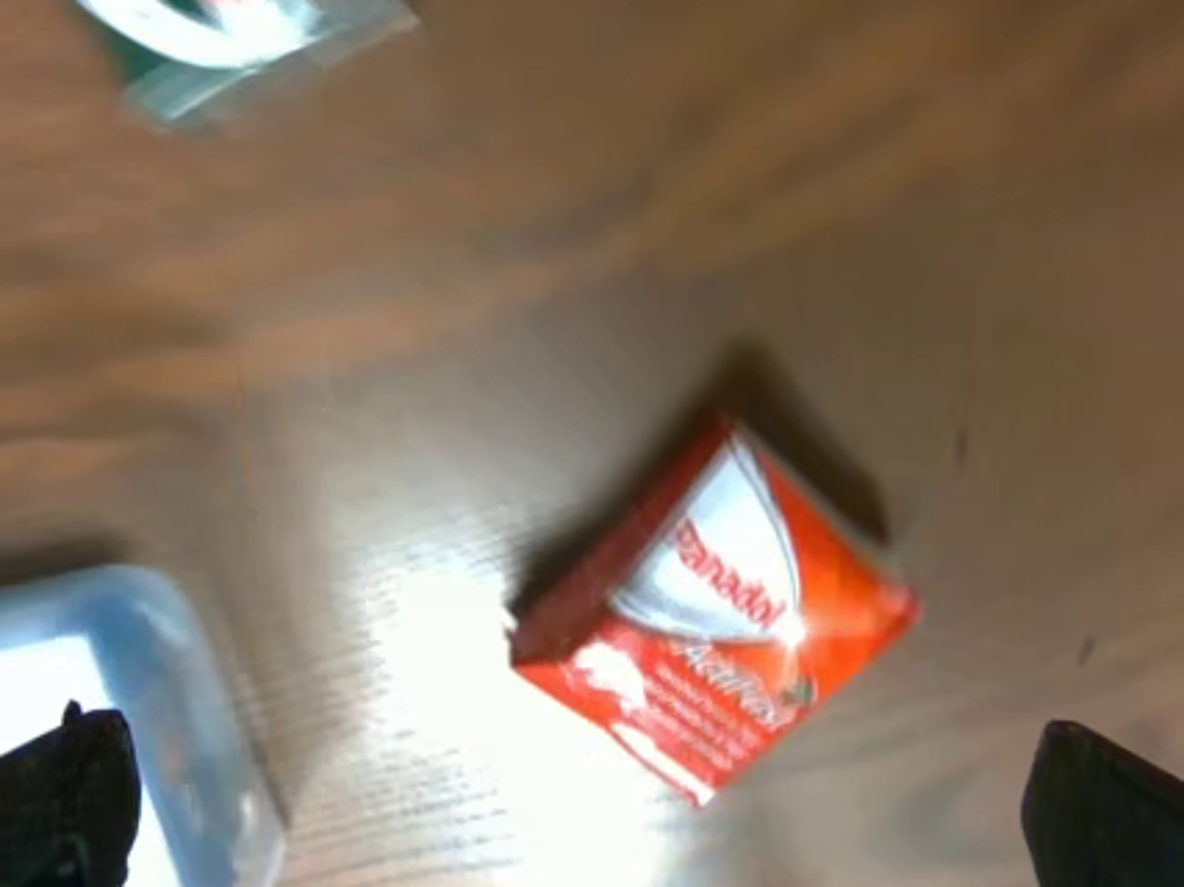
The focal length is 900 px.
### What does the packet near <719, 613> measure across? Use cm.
7.8 centimetres.

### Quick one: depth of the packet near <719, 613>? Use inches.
8.7 inches.

